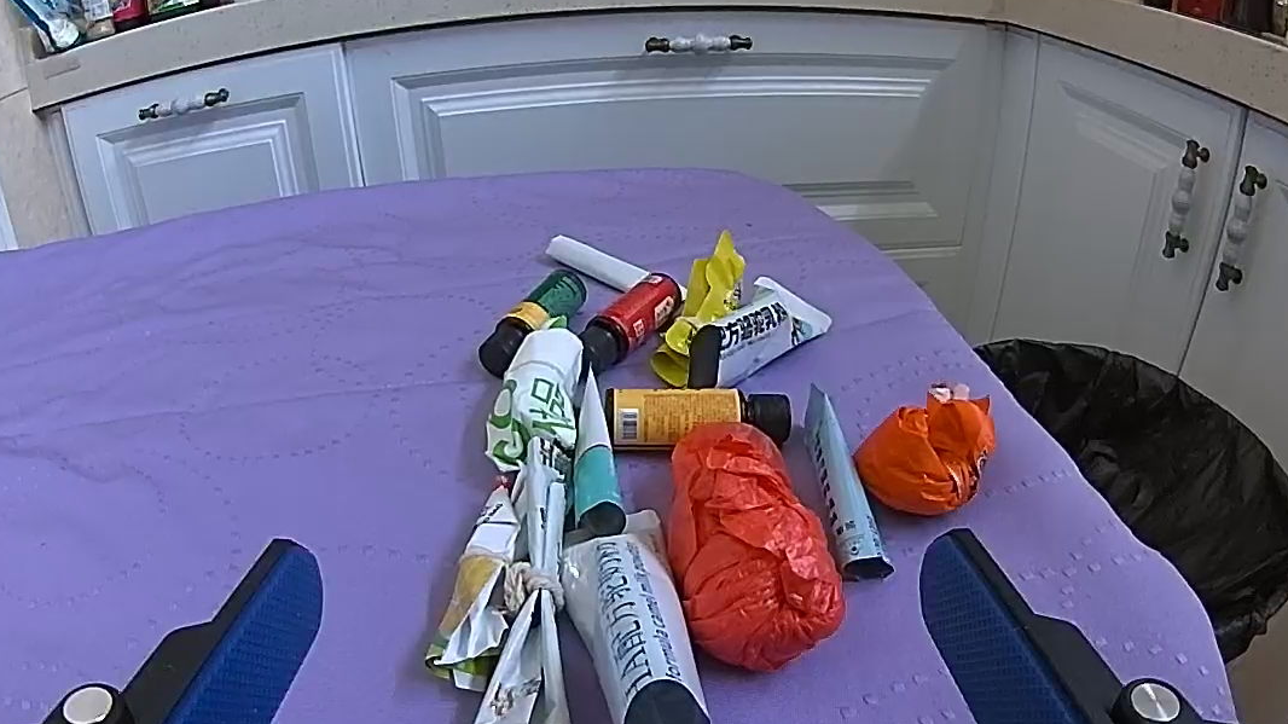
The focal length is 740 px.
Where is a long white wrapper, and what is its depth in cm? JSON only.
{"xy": [624, 606], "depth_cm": 17.9}
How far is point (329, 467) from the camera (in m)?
0.28
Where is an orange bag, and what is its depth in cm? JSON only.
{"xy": [752, 562], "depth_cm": 18.7}
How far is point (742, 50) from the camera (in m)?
0.78
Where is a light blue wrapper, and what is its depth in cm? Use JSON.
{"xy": [846, 508], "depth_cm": 22.9}
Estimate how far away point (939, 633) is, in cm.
10.4
